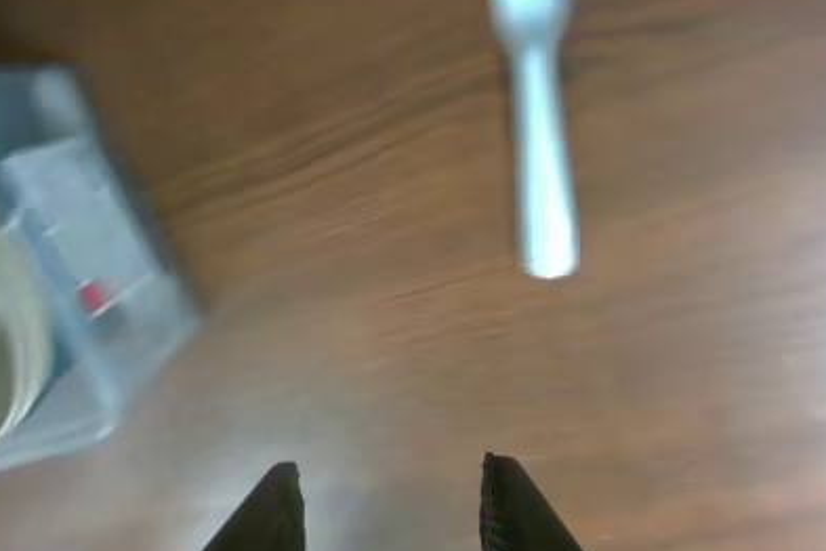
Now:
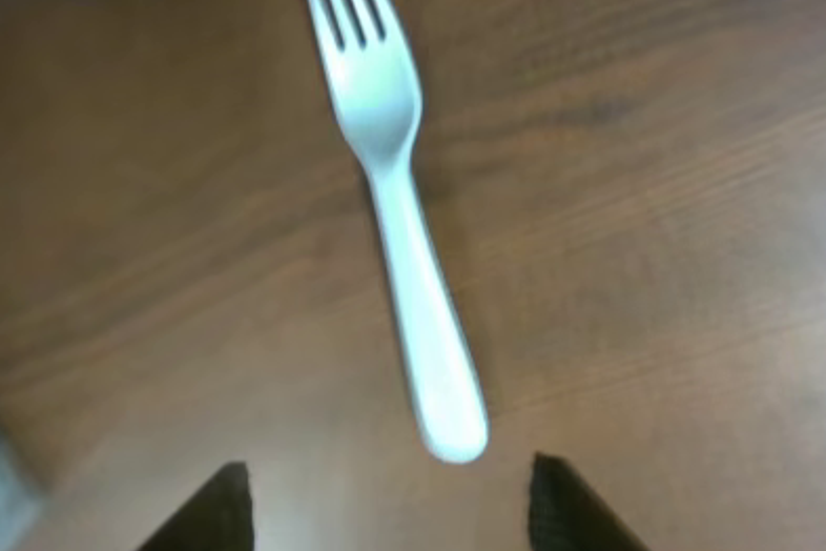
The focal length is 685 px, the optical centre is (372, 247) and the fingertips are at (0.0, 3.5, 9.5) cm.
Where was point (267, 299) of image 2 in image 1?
[419, 154]
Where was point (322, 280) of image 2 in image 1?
[465, 141]
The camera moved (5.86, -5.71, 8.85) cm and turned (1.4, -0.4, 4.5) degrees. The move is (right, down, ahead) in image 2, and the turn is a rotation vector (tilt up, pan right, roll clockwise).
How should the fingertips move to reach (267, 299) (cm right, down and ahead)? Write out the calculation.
In image 1: (419, 154)
Lens distortion: small
Corrected for the turn = (419, 154) rotated by (-1.4, 0.4, -4.5) degrees = (417, 167)
Shift in x = 417 - 267 = 150 px
Pixels from centre = 417 - 372 = 45 px
Depth = (focal length * move right - pixels from centre * move ahead) / shift = (685 * 5.86 - 45 * 8.85) / 150 = (4014.1 - 398.25) / 150 = 3615.85 / 150 = 24.1 cm
Right of the camera = (x - centre x) * depth / focal length = (267 - 372) * 24.1 / 685 = -3.7 cm
Down from the camera = (y - centre y) * depth / focal length = (299 - 247) * 24.1 / 685 = 1.8 cm
From the fingertips = (right, down, depth) - fingertips = (-3.7, 1.8, 24.1) - (0.0, 3.5, 9.5) = (-3.7, -1.7, 14.6) cm
Between the fingers? no
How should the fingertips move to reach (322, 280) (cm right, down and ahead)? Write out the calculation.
In image 1: (465, 141)
Lens distortion: small
Corrected for the turn = (465, 141) rotated by (-1.4, 0.4, -4.5) degrees = (462, 151)
Shift in x = 462 - 322 = 140 px
Pixels from centre = 462 - 372 = 90 px
Depth = (focal length * move right - pixels from centre * move ahead) / shift = (685 * 5.86 - 90 * 8.85) / 140 = (4014.1 - 796.5) / 140 = 3217.6 / 140 = 23.0 cm
Right of the camera = (x - centre x) * depth / focal length = (322 - 372) * 23.0 / 685 = -1.7 cm
Down from the camera = (y - centre y) * depth / focal length = (280 - 247) * 23.0 / 685 = 1.1 cm
From the fingertips = (right, down, depth) - fingertips = (-1.7, 1.1, 23.0) - (0.0, 3.5, 9.5) = (-1.7, -2.4, 13.5) cm
Between the fingers? no
